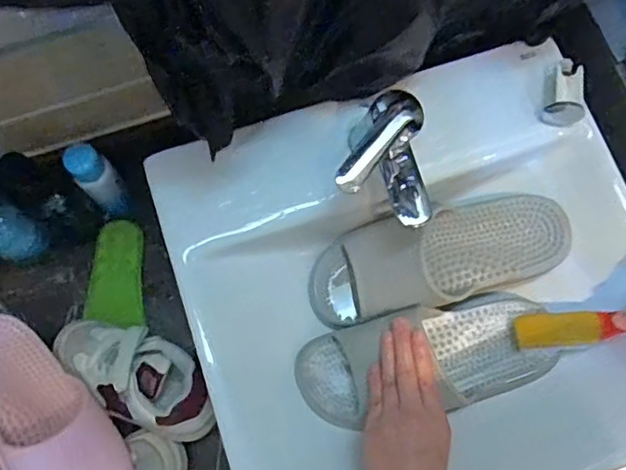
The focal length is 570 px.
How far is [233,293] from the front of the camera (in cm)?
55.3

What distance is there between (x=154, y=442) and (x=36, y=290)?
224 mm

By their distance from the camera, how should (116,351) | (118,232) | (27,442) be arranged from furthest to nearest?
(118,232) → (116,351) → (27,442)

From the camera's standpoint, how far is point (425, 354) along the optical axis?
51.6cm

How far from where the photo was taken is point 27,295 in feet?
2.08

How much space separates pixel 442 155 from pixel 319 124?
14.6 centimetres

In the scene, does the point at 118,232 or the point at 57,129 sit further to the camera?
the point at 118,232

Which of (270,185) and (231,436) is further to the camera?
(270,185)

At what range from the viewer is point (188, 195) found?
0.57 meters

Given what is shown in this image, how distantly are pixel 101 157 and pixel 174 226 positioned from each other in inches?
4.36

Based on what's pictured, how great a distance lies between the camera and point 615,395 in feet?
1.74

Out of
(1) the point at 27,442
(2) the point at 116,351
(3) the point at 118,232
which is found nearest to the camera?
(1) the point at 27,442

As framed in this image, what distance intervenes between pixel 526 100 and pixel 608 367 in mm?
272

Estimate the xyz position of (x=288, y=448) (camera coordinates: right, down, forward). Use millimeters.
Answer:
(-23, 197, 521)

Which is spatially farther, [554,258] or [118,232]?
[118,232]

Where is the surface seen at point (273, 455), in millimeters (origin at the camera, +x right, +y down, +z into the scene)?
(-36, 201, 515)

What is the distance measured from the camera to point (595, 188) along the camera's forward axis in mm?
589

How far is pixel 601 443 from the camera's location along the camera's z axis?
52.7 cm

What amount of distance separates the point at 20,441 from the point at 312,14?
1.456 feet

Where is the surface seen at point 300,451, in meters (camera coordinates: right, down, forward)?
(-0.012, 0.200, 0.522)

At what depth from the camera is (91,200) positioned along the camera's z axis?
61.8cm

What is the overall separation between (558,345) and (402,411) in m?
0.17

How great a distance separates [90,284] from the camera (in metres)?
0.64
